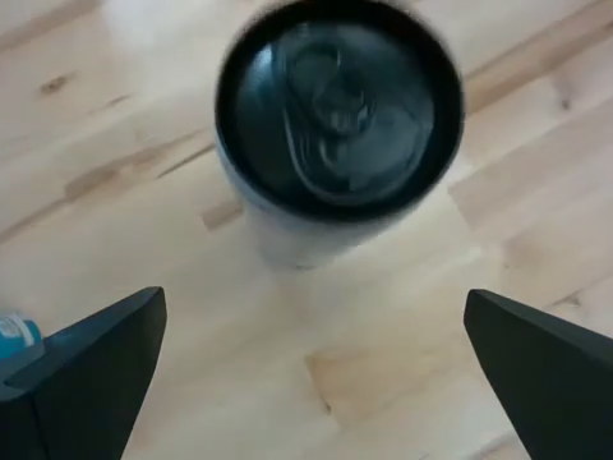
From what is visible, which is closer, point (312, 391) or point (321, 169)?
point (321, 169)

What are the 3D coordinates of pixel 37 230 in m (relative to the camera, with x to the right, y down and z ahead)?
(-0.159, 0.000, 0.232)

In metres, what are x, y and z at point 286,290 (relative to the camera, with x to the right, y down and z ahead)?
(-0.012, 0.035, 0.238)

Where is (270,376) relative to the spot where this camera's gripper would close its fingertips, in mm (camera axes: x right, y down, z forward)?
(-24, 62, 121)

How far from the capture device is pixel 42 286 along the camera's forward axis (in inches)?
8.98

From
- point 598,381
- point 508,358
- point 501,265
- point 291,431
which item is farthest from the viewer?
point 501,265

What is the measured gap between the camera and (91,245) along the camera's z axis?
0.234 m

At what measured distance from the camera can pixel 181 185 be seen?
243 mm

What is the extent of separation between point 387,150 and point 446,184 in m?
0.164

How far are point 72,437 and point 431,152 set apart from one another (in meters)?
0.097

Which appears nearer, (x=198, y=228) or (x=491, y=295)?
(x=491, y=295)

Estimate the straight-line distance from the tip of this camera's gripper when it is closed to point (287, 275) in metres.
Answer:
0.131

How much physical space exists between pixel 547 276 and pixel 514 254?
0.075 ft

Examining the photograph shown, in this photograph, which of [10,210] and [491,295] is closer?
[491,295]

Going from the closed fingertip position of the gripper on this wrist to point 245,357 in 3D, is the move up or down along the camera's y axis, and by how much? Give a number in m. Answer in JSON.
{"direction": "down", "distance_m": 0.052}

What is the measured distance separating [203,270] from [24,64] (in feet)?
0.566

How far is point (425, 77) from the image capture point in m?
0.108

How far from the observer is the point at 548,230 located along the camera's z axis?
0.838ft

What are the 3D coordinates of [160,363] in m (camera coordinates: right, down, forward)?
(-0.083, 0.075, 0.227)

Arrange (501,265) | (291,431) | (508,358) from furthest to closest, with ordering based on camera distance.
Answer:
(501,265)
(291,431)
(508,358)

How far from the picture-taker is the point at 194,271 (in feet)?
0.774

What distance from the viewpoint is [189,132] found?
24.8 cm

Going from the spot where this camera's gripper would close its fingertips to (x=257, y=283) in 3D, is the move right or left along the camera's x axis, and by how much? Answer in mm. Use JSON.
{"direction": "left", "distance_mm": 32}

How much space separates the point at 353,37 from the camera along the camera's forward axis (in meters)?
0.107

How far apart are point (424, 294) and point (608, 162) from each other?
0.468 ft

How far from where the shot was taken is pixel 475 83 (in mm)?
267

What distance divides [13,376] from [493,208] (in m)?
0.253
